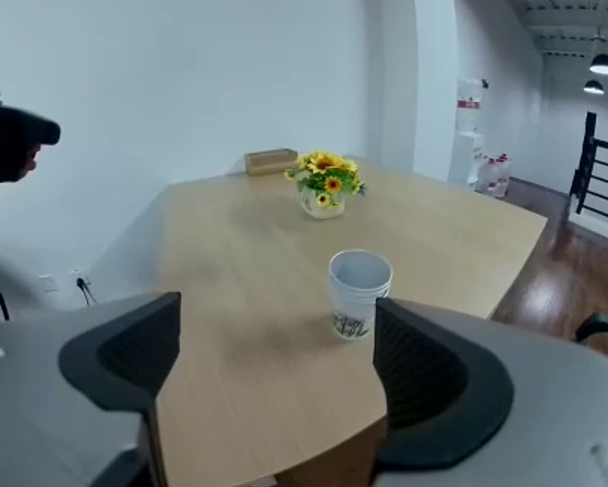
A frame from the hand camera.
pixel <229, 288> depth from viewpoint	38.9 centimetres.
pixel <364, 390> depth from viewpoint	25.9 centimetres.
the cup at <360, 294> depth from viewpoint	26.6 centimetres.
